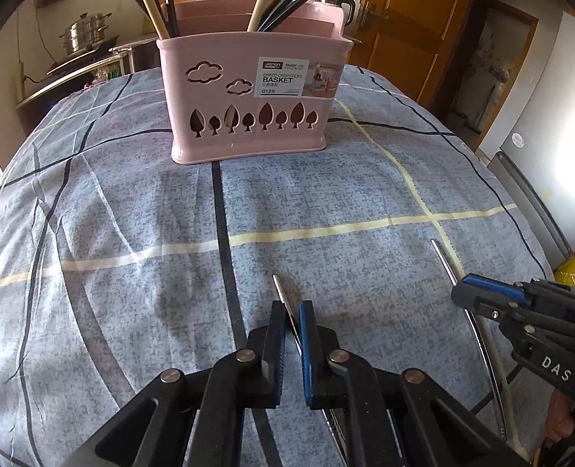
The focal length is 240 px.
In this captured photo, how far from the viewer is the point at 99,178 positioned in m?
0.168

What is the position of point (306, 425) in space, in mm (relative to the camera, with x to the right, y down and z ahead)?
(9, 94, 92)

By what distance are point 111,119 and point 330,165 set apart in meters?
0.281

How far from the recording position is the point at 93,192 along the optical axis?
15.8 cm

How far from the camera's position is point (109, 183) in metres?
0.165

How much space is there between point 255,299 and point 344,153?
16.3cm

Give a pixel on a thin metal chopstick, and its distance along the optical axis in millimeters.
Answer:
(280, 291), 134 millimeters

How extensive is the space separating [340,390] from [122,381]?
11.0 cm

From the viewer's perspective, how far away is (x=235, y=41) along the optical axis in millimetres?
124

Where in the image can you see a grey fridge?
[554,125]

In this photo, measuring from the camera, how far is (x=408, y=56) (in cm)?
111.2

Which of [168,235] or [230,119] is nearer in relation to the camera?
[168,235]

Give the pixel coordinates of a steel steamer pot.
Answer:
[85, 33]

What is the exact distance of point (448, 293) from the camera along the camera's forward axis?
0.145 meters

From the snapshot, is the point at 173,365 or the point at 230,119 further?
the point at 230,119

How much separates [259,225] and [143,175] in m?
0.112

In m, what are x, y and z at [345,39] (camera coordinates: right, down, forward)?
(0.047, -0.167, 0.154)

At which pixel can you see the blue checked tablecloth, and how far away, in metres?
(118, 213), 0.150 metres

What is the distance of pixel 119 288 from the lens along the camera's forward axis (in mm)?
119

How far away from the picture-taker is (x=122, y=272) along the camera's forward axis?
0.409 ft

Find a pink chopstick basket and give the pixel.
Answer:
(249, 98)
